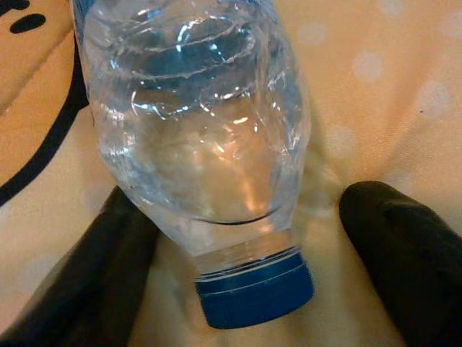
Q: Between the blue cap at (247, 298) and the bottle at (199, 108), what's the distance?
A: 49 mm
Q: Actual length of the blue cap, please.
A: 28 mm
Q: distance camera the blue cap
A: 69 mm
